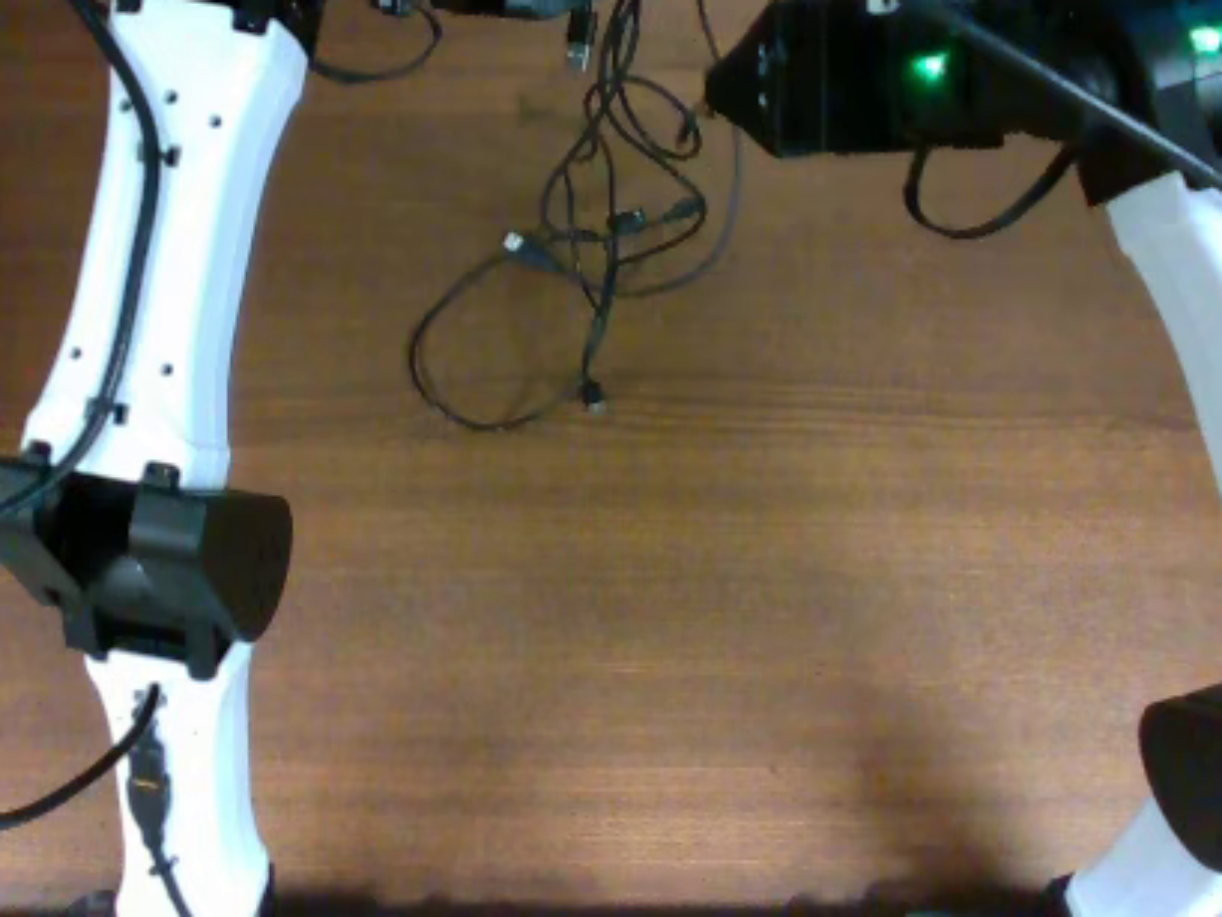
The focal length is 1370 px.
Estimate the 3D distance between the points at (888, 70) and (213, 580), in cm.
33.7
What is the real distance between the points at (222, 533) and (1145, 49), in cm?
35.4
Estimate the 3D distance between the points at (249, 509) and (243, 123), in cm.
14.7
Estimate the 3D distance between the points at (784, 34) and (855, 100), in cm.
4.2
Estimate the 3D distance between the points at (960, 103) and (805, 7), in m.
0.08
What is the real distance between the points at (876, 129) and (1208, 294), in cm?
18.3
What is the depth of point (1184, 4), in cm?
42.8
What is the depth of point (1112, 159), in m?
0.45
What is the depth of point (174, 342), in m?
0.49
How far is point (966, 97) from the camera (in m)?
0.54
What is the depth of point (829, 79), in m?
0.56
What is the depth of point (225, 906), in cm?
66.1
